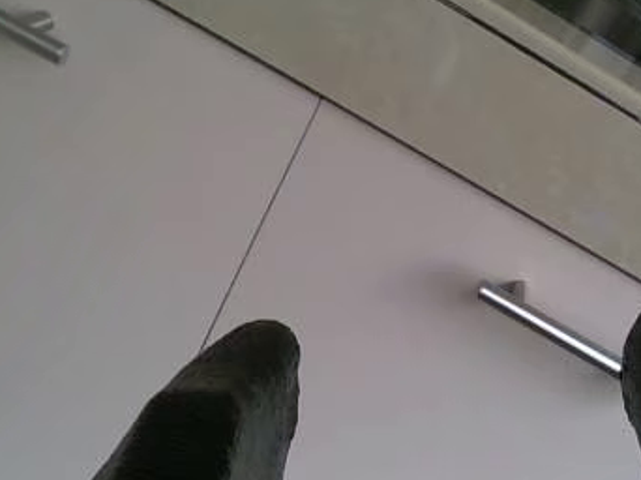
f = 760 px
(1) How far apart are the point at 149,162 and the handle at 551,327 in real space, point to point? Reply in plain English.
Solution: About 23.8 centimeters, straight-line.
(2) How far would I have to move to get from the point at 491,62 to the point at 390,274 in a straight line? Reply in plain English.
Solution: ~13.3 centimeters
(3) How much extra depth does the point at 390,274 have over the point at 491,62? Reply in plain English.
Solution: 7.5 centimeters more distance.
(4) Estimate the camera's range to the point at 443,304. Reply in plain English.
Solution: I'd say 42.9 centimeters.
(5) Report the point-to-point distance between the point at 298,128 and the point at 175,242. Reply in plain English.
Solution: About 11.2 centimeters, straight-line.
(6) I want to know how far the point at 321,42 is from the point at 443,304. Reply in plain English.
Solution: 15.8 centimeters or so.
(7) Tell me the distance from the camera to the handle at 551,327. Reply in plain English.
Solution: The handle at 551,327 sits about 38.8 centimeters away.
